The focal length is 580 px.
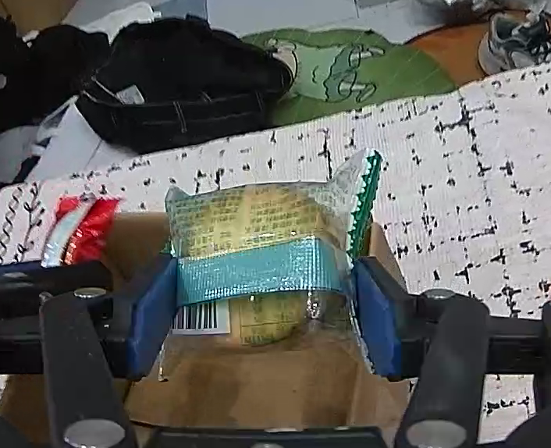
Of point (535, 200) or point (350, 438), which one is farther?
point (535, 200)

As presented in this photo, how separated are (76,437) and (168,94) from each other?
3.265 feet

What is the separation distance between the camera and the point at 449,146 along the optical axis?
37.5 centimetres

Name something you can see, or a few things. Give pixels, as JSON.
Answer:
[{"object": "clear wrapper", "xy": [251, 237]}]

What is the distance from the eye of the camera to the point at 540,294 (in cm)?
29.5

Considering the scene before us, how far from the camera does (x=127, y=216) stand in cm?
29.5

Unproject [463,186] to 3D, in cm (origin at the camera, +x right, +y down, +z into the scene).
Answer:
(11.9, -2.1, 35.9)

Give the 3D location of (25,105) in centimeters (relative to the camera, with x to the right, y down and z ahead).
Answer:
(-60.9, -27.2, 130.5)

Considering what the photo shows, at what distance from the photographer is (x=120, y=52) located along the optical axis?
3.445 feet

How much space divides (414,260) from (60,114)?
1.010 m

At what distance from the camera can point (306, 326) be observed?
0.134 m

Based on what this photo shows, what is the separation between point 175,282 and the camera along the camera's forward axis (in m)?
0.140

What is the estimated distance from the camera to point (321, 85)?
118.6cm

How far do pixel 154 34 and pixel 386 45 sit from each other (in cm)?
49.4

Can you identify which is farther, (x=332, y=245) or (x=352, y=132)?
(x=352, y=132)

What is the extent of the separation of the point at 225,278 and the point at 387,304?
0.143ft

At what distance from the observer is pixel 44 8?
5.487 ft

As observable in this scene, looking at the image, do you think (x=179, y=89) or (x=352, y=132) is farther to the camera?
(x=179, y=89)
